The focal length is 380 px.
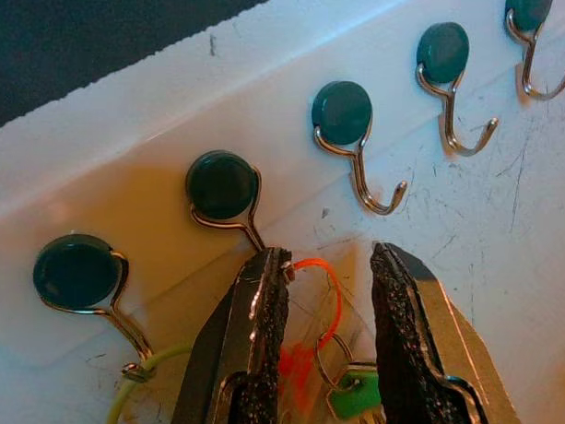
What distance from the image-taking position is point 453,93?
135 mm

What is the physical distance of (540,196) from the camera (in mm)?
184

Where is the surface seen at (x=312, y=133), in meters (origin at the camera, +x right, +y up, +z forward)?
(0.009, 0.024, 0.115)

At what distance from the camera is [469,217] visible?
6.37 inches

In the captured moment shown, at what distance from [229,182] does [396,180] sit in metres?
0.065

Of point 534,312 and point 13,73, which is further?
point 534,312

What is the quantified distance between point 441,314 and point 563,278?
19.2 cm

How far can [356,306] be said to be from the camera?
13.9cm

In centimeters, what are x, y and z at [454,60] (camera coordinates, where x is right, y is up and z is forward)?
(5.9, 5.2, 12.9)

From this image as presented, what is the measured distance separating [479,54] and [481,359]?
116mm

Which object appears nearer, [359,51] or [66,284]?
[66,284]

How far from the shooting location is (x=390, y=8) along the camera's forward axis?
116 millimetres

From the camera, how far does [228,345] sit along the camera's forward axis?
0.241 feet

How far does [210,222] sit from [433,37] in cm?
9.4

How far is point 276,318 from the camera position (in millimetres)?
86

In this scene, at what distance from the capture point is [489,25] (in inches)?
5.35

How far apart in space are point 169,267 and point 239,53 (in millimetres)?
62

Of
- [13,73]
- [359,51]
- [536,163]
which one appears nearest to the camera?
[13,73]

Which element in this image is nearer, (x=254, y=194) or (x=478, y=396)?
(x=478, y=396)

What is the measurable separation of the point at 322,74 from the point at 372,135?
0.090ft

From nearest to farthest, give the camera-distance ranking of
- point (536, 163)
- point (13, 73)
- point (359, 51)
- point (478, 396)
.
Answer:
1. point (478, 396)
2. point (13, 73)
3. point (359, 51)
4. point (536, 163)

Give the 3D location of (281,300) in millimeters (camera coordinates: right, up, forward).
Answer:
(0, -22, 93)

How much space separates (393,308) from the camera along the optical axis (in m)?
0.083
